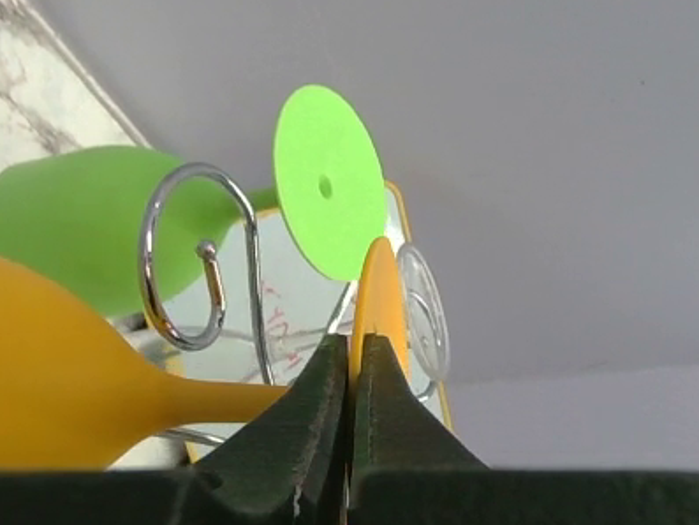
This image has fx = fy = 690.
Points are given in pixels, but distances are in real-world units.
### Distance of the spot at (687, 229) relative to the spot at (463, 131)?
30.0cm

### how far past the spot at (463, 131) is the spot at (599, 277), depth-wise
18.9cm

### Distance from camera to the spot at (425, 148): does it exceed 49cm? Return a boolean.
True

### How far does the camera sit from the spot at (536, 166)?
70.6cm

### Which has the lower depth value, the spot at (368, 152) or the spot at (504, 249)?
The spot at (368, 152)

